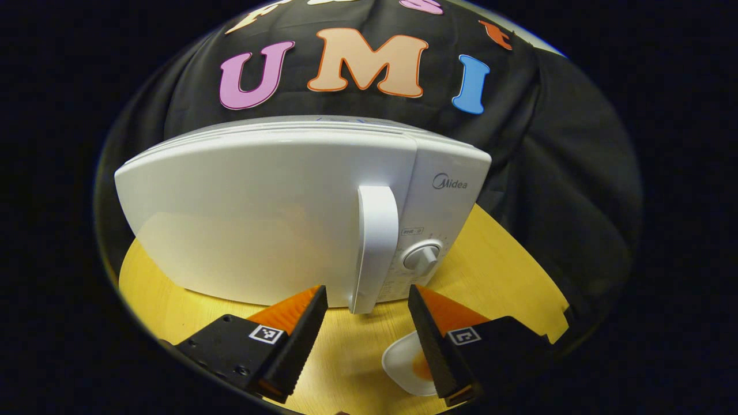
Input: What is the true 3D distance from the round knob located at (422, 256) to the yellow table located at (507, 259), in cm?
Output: Just about 34.7 cm.
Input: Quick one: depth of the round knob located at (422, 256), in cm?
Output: The round knob located at (422, 256) sits about 16.8 cm away.
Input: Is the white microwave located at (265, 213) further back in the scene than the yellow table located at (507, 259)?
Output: nope
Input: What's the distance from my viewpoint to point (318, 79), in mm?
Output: Somewhere near 384 mm.
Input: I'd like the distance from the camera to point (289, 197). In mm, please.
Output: 112 mm or so.
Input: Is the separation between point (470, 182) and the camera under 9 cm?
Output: nope
